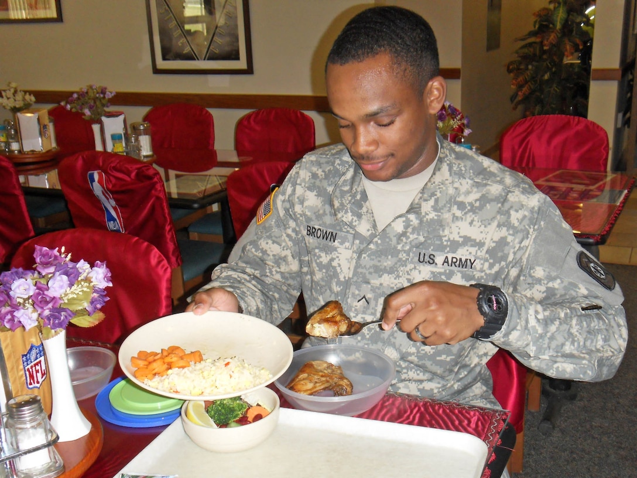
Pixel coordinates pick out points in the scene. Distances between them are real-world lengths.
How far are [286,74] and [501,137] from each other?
2.17 meters

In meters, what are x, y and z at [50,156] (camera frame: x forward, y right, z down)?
(3.66, -1.56, -0.48)

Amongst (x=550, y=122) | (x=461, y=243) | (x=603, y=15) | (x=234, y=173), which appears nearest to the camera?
(x=461, y=243)

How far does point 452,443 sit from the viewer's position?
3.31ft

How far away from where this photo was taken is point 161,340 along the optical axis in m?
1.22

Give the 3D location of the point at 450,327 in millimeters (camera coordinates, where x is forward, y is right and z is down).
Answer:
(1116, 234, 157)

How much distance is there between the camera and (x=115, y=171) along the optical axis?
2.53 metres

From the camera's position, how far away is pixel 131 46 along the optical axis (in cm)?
527

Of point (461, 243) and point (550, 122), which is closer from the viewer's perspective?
point (461, 243)

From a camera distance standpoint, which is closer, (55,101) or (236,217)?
(236,217)

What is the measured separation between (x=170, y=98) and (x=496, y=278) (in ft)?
14.2

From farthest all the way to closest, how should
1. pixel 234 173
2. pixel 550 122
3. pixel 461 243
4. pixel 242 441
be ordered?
pixel 550 122 → pixel 234 173 → pixel 461 243 → pixel 242 441

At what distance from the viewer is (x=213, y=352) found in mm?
1196

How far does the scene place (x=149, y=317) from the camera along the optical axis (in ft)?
5.27

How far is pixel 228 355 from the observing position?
119 cm

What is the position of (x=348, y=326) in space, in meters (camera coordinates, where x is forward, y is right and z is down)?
(1.32, 0.06, 0.18)

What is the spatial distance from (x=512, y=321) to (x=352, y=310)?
433 millimetres

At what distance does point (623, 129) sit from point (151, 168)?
480cm

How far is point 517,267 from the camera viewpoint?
135 centimetres

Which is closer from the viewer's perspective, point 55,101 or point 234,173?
point 234,173

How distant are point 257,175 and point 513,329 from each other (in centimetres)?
152

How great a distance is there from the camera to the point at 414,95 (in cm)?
131

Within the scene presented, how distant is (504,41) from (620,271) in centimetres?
389
